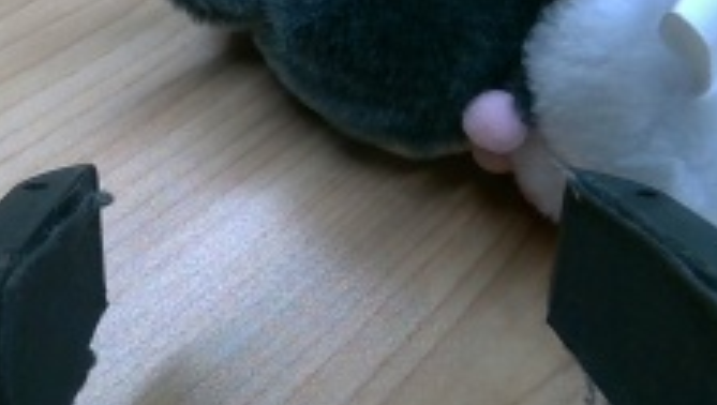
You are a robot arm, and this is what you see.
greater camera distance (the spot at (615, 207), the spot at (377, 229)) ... the spot at (377, 229)
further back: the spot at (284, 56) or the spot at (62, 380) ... the spot at (284, 56)
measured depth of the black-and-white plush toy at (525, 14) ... 11.2 centimeters
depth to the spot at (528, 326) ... 12.8 centimeters
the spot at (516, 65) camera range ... 11.5 centimeters
